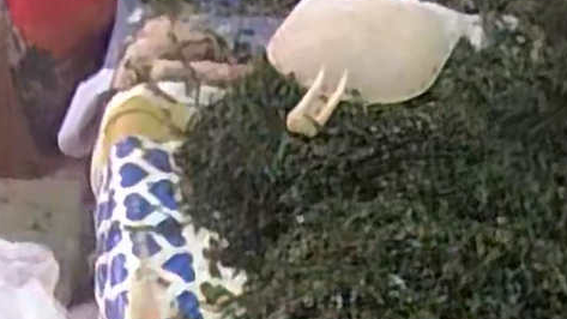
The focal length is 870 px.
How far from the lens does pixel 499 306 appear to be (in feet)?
2.343

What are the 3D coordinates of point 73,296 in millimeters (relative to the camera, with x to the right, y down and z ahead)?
(-354, 232, 1427)

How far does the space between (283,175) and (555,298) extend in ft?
0.867

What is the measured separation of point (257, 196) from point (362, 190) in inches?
3.93

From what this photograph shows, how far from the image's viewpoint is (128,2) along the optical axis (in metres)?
1.114

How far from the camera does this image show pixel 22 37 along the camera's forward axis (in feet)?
5.598

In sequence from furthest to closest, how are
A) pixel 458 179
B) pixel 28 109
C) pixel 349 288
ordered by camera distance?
pixel 28 109, pixel 458 179, pixel 349 288

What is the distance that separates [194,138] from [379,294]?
0.959 ft

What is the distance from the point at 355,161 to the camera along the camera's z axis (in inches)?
33.97

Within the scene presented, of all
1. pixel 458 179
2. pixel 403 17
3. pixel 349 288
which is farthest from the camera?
pixel 403 17

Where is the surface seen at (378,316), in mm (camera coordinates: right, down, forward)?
(72, 121, 680)

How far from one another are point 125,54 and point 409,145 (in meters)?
0.333

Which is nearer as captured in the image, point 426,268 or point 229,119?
point 426,268

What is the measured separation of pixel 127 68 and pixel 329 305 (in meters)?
0.389

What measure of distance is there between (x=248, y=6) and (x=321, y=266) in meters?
0.493

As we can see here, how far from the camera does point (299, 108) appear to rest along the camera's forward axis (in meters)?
0.891

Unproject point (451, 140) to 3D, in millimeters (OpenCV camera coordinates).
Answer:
(167, -18, 912)

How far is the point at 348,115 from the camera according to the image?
90.4 centimetres

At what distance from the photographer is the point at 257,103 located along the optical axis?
89.4 cm

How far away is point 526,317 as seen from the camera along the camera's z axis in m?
0.717

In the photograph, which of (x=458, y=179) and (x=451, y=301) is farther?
(x=458, y=179)

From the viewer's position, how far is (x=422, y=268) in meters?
0.714

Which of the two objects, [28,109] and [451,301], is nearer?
[451,301]
